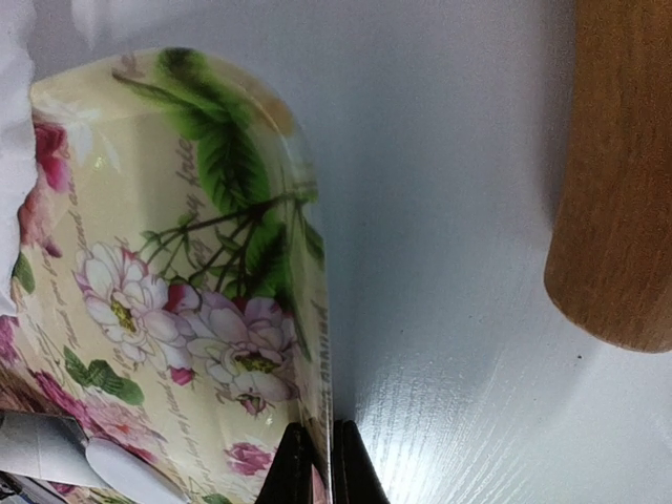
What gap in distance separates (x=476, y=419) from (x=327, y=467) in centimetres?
4.2

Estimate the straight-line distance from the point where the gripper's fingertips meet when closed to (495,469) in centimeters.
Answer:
5.7

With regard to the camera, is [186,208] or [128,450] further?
[128,450]

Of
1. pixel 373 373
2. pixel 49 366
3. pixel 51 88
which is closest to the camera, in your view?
pixel 51 88

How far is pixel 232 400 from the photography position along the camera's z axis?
0.091 m

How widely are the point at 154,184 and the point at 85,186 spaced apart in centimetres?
2.0

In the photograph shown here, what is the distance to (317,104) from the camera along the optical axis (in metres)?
0.059

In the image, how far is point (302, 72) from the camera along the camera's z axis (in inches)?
2.25

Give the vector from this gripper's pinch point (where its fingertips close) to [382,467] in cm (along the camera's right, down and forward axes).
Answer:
(1.5, 1.8, 0.7)

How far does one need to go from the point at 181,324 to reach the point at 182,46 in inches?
2.45

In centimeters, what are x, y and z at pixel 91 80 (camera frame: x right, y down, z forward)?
(-4.2, -3.1, 5.0)

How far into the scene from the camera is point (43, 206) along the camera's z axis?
0.239 feet

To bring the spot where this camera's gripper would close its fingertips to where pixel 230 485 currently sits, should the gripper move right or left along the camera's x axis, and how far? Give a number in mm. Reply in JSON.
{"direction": "left", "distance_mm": 40}

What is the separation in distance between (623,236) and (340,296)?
5.4 cm

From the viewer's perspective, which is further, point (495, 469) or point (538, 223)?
point (495, 469)

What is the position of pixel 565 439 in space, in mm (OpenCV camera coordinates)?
(75, 59, 87)

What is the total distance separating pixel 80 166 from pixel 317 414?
8.1 centimetres

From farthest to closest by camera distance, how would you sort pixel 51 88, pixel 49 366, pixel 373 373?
1. pixel 49 366
2. pixel 373 373
3. pixel 51 88

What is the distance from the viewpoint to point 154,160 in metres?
0.065

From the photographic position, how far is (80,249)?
0.254ft

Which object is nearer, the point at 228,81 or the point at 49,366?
the point at 228,81

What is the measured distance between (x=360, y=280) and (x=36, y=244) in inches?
3.52

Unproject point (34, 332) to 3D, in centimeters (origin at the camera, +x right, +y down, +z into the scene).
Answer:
(-10.5, 2.8, 9.8)

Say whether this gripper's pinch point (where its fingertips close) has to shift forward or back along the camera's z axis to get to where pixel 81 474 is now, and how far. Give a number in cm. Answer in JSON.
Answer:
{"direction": "forward", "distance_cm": 3.1}

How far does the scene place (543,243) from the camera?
63mm

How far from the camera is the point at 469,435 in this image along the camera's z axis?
0.090 metres

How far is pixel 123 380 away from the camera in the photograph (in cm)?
9.6
